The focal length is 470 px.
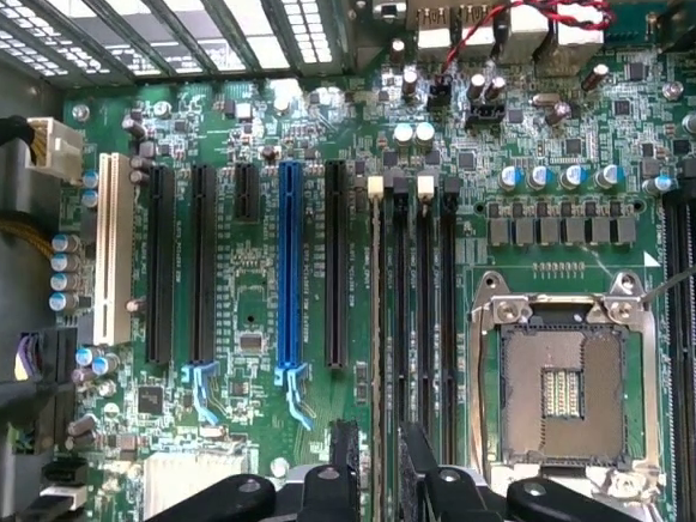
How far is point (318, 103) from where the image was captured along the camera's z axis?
0.218 meters

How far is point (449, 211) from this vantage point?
202 mm

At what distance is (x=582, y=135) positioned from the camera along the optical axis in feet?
0.676

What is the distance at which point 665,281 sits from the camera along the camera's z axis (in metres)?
0.199

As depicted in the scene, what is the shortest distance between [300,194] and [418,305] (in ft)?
0.237

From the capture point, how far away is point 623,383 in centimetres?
19.8

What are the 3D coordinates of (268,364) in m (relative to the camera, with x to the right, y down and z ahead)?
(-0.036, 0.047, 0.213)

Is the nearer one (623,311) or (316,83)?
(623,311)

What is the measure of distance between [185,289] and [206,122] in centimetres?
7.9

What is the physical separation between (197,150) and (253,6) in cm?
7.7

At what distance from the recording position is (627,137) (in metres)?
0.204

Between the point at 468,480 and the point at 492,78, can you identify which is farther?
the point at 492,78

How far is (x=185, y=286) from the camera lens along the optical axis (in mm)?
217

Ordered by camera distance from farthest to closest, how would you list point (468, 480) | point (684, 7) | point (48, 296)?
point (48, 296)
point (684, 7)
point (468, 480)

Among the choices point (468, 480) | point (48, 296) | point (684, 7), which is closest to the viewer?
point (468, 480)

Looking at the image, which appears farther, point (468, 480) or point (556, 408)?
point (556, 408)

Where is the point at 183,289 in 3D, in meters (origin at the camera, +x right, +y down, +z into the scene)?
(-0.076, 0.013, 0.217)

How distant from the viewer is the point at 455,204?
0.198m

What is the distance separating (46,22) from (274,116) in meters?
0.094

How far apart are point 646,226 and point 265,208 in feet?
0.546

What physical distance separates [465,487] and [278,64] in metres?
0.183

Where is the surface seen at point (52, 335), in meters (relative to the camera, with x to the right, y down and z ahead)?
(-0.132, 0.033, 0.206)

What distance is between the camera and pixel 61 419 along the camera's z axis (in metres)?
0.209
